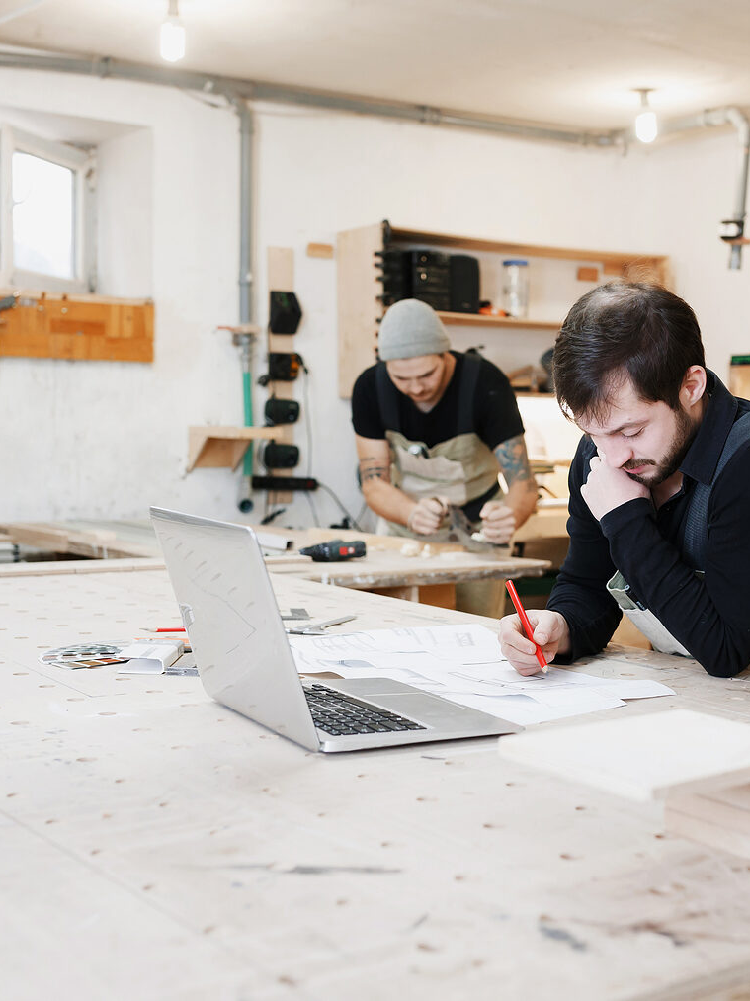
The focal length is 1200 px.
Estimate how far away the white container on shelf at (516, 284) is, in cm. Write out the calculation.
Edge pixels: (515, 259), (515, 317)
True span ≈ 28.9 cm
Span in the image = 317 − 259 = 58 px
Distance from the camera = focal length × true span ÷ span in the image = 1200 × 28.9 ÷ 58 = 597.9 cm
